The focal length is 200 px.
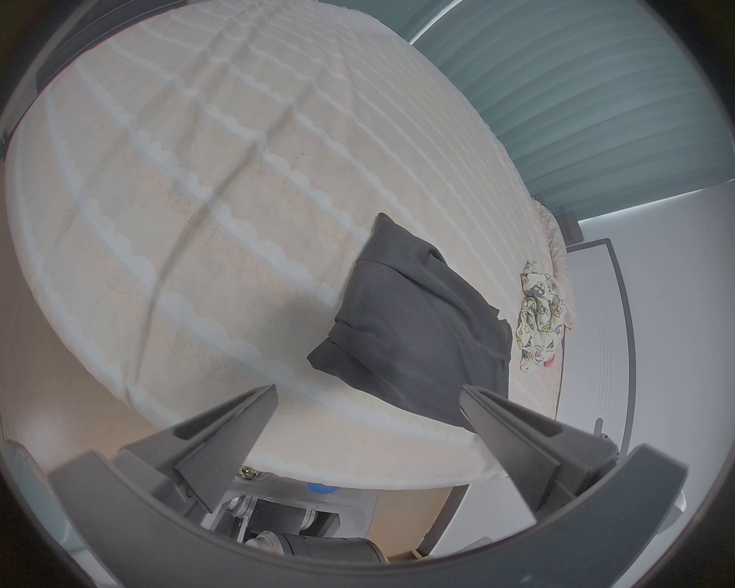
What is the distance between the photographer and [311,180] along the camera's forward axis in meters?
0.18

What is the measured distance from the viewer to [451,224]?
30.5 cm

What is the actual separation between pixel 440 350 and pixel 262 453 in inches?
7.74

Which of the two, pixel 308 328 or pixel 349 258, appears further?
pixel 349 258

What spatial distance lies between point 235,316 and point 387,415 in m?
0.17

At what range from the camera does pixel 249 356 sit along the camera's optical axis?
130 millimetres

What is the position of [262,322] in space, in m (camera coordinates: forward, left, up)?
(0.140, 0.080, -0.022)

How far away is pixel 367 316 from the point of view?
0.540 ft

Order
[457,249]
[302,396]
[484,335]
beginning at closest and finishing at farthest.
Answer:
[302,396] < [484,335] < [457,249]

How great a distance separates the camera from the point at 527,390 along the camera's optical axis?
1.478ft

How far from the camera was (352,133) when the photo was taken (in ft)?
0.72

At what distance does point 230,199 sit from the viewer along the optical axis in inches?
5.36

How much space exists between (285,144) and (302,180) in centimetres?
4.9

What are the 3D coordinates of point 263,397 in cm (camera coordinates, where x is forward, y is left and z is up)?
(8.1, 4.9, -4.9)

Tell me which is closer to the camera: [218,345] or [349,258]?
[218,345]

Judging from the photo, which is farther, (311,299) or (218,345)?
(311,299)

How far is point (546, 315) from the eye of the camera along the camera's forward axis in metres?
0.43

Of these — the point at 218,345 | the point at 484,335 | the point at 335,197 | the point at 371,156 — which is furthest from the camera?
the point at 484,335

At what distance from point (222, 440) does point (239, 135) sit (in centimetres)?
23.8

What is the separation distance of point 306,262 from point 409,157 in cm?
25.1

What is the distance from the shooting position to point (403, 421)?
0.20m

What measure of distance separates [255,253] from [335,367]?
11.1 cm

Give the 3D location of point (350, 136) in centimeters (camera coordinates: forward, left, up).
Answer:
(21.6, 2.1, 20.5)
